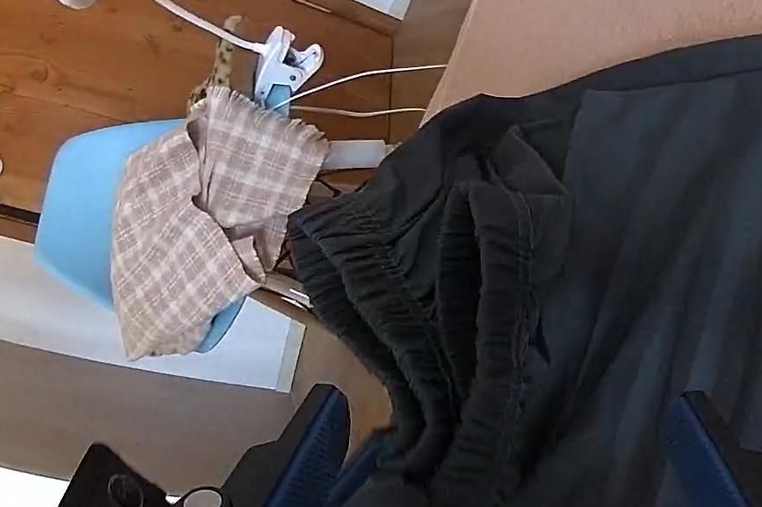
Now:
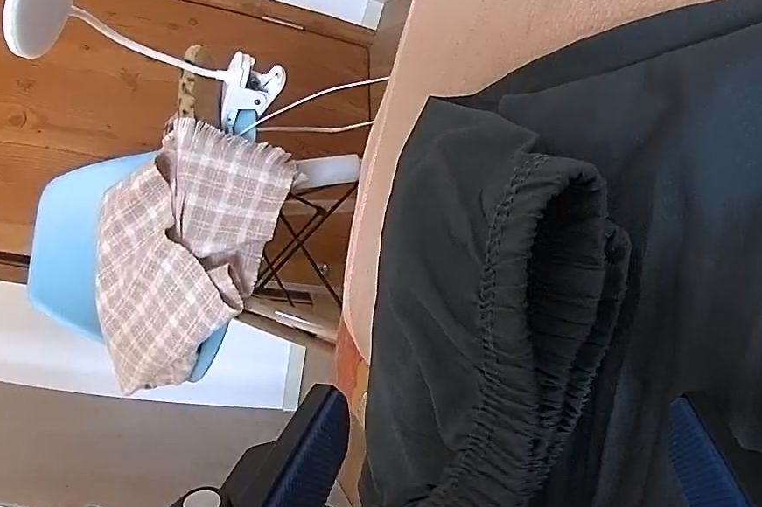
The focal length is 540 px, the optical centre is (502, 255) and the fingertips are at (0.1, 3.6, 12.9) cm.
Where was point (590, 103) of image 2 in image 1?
[664, 112]
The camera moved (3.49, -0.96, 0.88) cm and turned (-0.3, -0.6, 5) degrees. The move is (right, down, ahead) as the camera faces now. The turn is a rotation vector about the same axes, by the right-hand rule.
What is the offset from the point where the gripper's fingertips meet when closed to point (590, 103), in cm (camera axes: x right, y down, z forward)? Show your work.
Same point in image 1: (664, 112)
Lens distortion: too large to triangulate
Estimated depth ≈ 17.9 cm
Right of the camera ≈ 3.0 cm
Down from the camera ≈ -5.2 cm
Offset = (right, down, depth) − fingertips = (3.0, -5.2, 17.9) − (0.1, 3.6, 12.9) = (2.9, -8.8, 5.0) cm
If I closed now, would that point be between the fingertips? no
